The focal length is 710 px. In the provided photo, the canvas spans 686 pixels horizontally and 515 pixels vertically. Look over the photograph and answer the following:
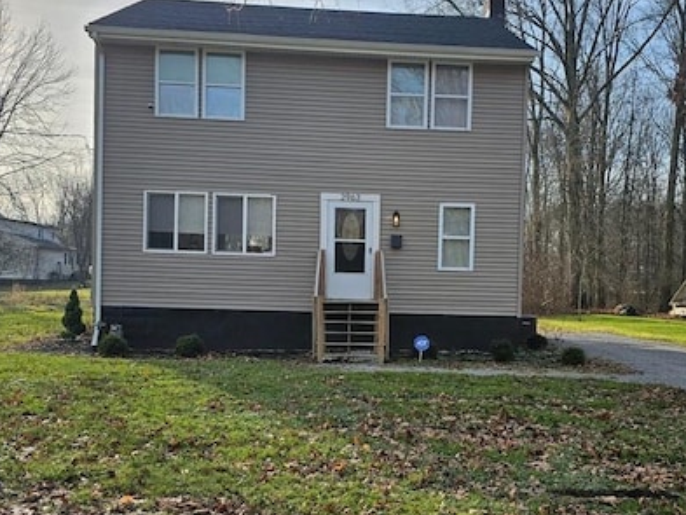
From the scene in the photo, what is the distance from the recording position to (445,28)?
15277mm

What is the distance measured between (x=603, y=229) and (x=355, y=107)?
2590 cm

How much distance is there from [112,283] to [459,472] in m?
10.0

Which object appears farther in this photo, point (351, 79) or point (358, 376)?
point (351, 79)

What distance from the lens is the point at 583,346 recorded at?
53.3 feet

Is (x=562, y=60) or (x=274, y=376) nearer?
(x=274, y=376)

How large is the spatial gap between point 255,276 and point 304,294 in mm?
995

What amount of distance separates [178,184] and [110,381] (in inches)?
220

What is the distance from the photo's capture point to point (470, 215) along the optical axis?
13.9 meters

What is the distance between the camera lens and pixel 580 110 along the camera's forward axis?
34684mm

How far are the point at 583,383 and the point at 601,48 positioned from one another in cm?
2935

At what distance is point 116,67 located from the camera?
13.9 metres

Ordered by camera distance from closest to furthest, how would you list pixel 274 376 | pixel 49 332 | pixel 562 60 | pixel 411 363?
pixel 274 376, pixel 411 363, pixel 49 332, pixel 562 60

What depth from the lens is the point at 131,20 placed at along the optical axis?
1412 centimetres

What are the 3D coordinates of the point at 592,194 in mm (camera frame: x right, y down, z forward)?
(12725, -3204, 35501)

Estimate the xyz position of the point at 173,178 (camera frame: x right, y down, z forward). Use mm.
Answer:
(-3198, -1477, 13946)

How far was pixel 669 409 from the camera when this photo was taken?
8.15 metres

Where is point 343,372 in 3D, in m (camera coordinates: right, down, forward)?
(0.01, 1.75, 10.69)

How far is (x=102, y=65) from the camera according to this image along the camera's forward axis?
13968mm

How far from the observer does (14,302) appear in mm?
28720

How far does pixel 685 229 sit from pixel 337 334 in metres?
30.5

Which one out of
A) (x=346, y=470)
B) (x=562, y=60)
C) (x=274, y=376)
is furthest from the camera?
(x=562, y=60)

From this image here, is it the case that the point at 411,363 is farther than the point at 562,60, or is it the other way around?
the point at 562,60
